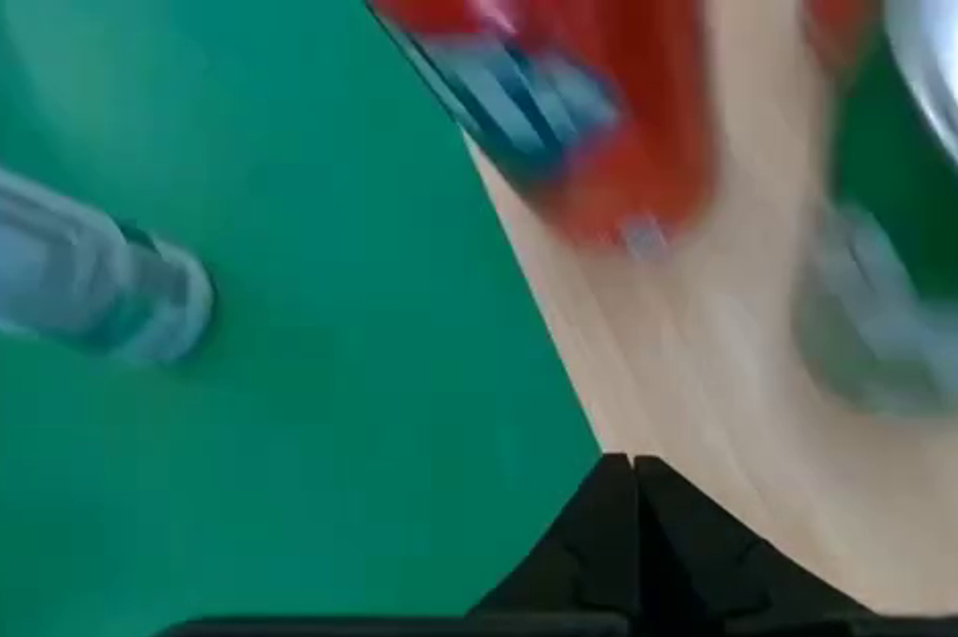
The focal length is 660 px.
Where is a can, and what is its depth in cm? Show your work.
Position in the image: (27, 266)
Endpoints: (12, 331), (70, 200)
Size in the image = √((70 - 12)² + (331 - 200)²) = 143 px
Actual size ≈ 5.2 cm
Depth = focal length × actual size / size in the image = 660 × 5.2 / 143 = 24.0 cm
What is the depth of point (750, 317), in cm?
19.7
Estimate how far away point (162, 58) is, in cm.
35.3
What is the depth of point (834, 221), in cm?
19.6
